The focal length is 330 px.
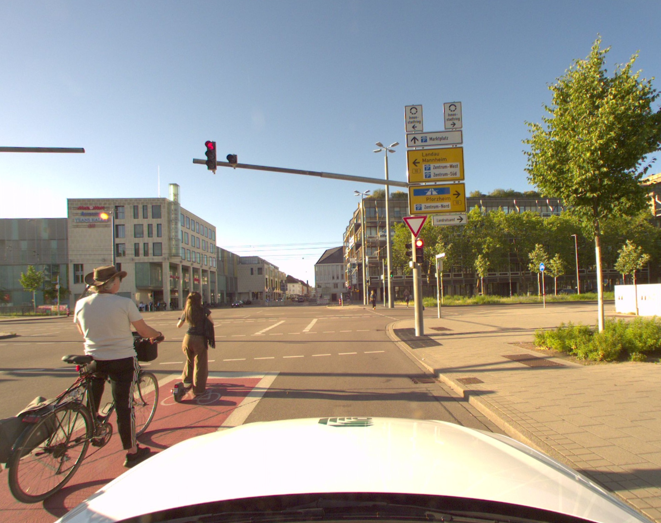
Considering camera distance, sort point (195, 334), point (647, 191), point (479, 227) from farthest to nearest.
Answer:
point (479, 227) → point (647, 191) → point (195, 334)

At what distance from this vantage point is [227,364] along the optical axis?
7.14 m

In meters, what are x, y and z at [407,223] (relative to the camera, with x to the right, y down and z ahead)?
(2.68, -1.27, 11.38)

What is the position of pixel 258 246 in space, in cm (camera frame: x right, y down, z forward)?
(-733, -140, 3445)

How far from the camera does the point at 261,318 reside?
72.1ft

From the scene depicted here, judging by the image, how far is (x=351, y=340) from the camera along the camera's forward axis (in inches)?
404

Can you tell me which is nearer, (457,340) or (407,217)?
(457,340)

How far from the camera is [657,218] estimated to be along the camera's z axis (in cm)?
6862

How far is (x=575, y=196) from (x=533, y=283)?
71.9m

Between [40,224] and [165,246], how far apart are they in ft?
73.3

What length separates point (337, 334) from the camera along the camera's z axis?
12.1 m

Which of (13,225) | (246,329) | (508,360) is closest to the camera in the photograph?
(508,360)

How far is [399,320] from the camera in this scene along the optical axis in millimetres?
17239

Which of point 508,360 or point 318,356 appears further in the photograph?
point 318,356

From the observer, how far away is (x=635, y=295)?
48.6 feet

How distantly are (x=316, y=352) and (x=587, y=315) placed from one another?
14.6 metres

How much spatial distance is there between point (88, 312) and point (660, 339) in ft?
29.7

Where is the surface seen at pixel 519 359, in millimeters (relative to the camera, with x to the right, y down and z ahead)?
(3831, 1947, 6349)

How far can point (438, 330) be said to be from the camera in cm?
1210

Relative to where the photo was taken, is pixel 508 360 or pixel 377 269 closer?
pixel 508 360

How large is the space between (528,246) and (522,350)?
184 ft

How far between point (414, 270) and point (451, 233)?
36.2 feet

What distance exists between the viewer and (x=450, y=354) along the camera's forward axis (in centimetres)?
737
